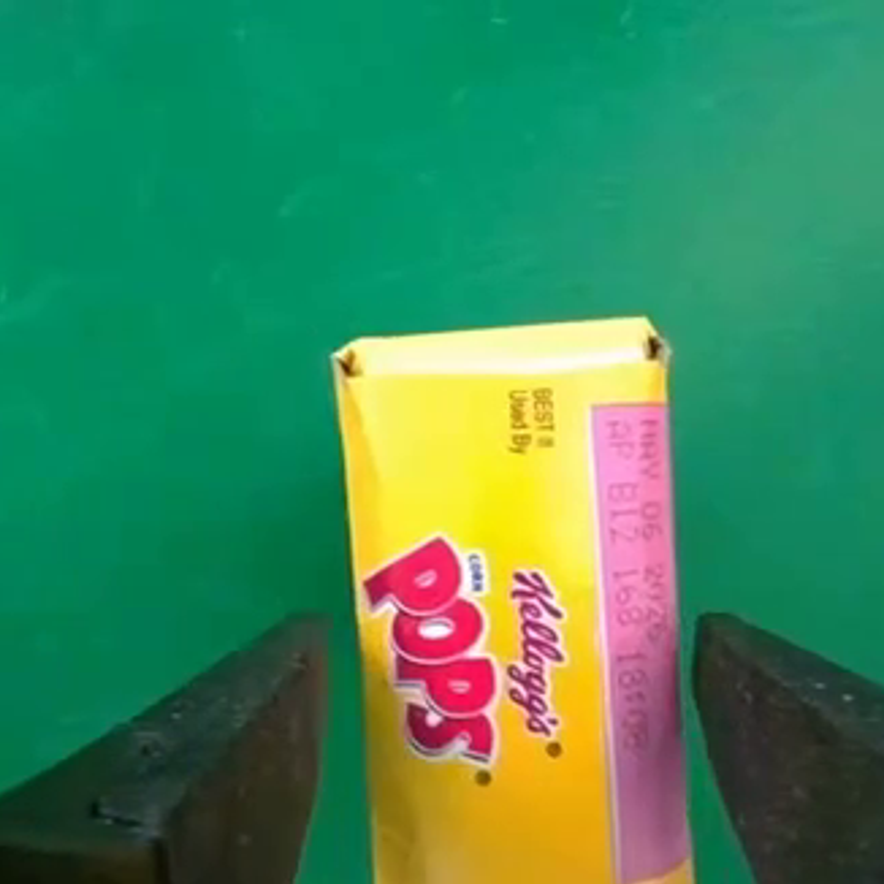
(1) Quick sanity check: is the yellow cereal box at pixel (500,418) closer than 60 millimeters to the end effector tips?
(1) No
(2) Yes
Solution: 2
